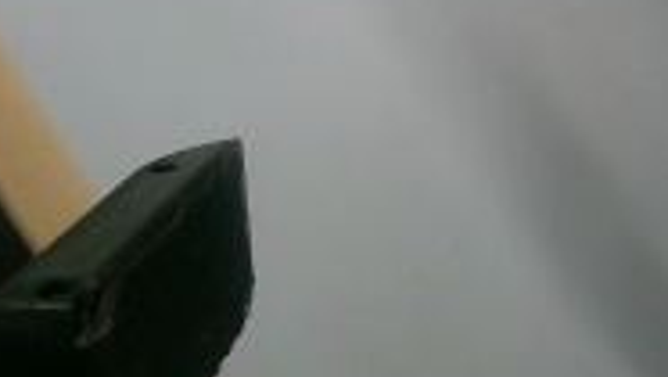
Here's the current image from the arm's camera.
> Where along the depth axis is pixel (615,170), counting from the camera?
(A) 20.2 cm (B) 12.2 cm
(A) 20.2 cm
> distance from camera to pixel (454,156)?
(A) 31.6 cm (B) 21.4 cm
(B) 21.4 cm
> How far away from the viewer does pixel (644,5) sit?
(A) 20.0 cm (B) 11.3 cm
(A) 20.0 cm
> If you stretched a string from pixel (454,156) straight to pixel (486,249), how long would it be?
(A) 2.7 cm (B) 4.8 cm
(A) 2.7 cm
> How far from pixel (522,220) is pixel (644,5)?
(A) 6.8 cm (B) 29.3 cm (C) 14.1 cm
(A) 6.8 cm
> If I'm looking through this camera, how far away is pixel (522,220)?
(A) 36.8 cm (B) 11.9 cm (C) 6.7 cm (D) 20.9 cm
(D) 20.9 cm
